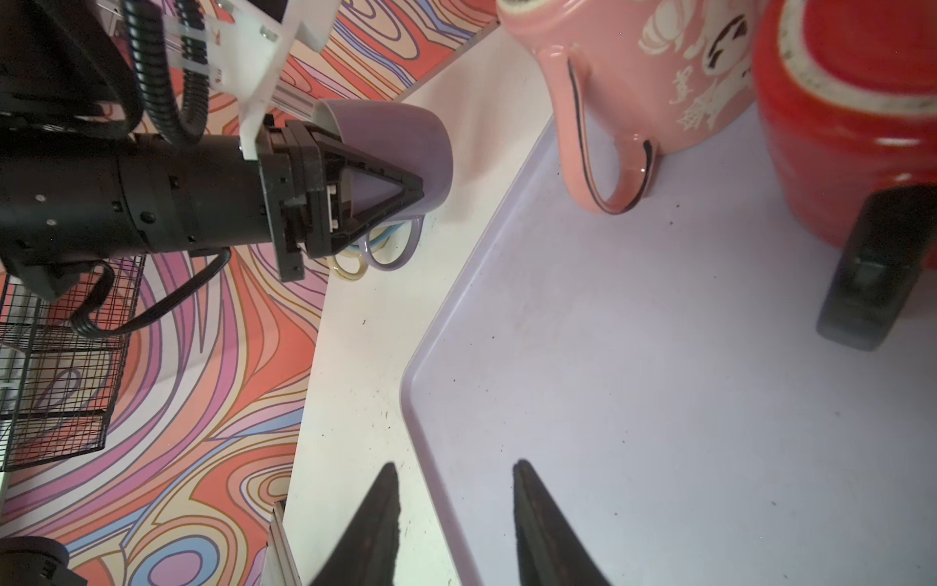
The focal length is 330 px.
**Should the mug at pixel (x=652, y=62) go left or right, in this view, to end up in line with the gripper?**
left

**If the gripper moves to the left, does it get farther from the handle at pixel (x=567, y=70)? (yes/no)**
yes

**Moving forward 200 millimeters, would the gripper's fingertips go farther than the mug at pixel (x=652, y=62)? (yes/no)**
yes

